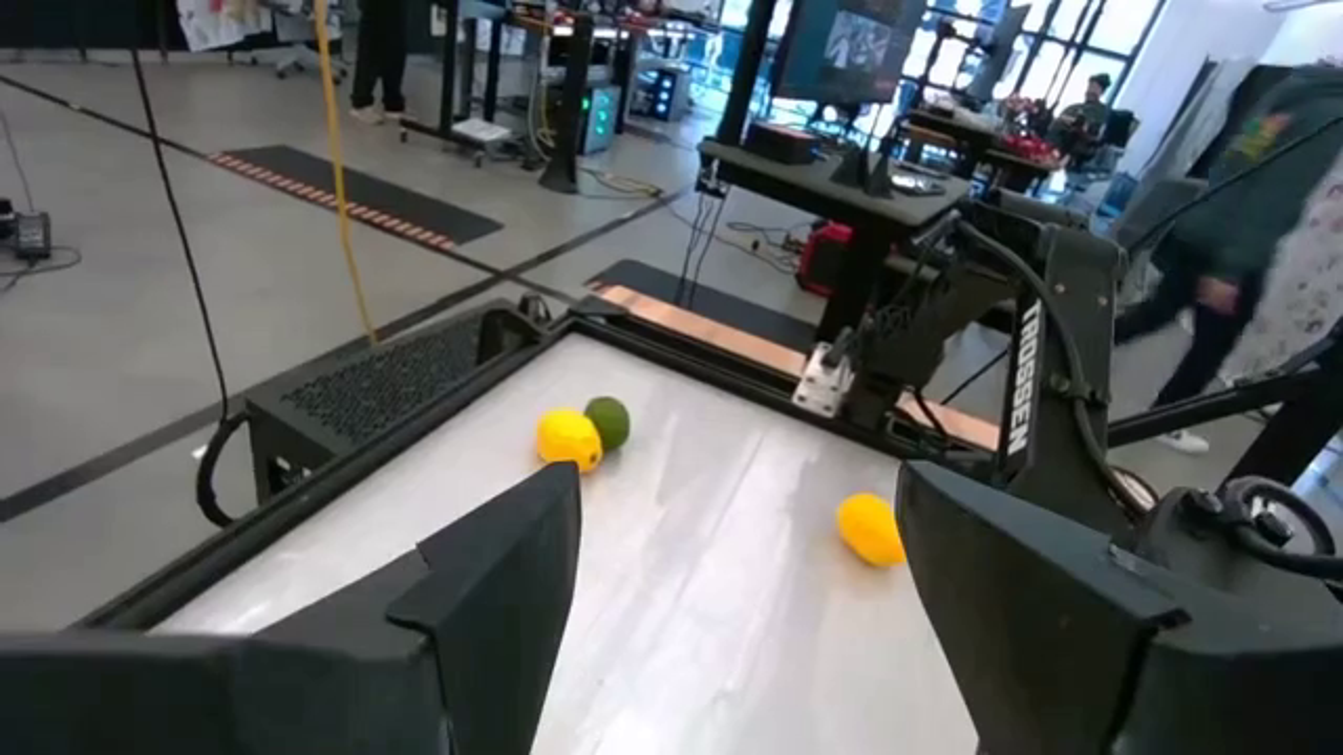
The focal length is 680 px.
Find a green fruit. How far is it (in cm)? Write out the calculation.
Position in the image: (609, 416)
Opposite edges: (598, 397), (622, 444)
Size in the image = sqrt((622 - 598)^2 + (444 - 397)^2) = 53 px
True size: about 4.9 cm
Distance from the camera = focal length * true size / size in the image = 680 * 4.9 / 53 = 62.9 cm
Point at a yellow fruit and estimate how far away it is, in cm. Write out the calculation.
Position in the image: (865, 516)
Opposite edges: (859, 493), (878, 564)
Size in the image = sqrt((878 - 859)^2 + (564 - 493)^2) = 73 px
True size: about 6.2 cm
Distance from the camera = focal length * true size / size in the image = 680 * 6.2 / 73 = 57.8 cm
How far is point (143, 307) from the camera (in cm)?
209.1
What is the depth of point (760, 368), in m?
0.83
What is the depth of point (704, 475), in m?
0.65
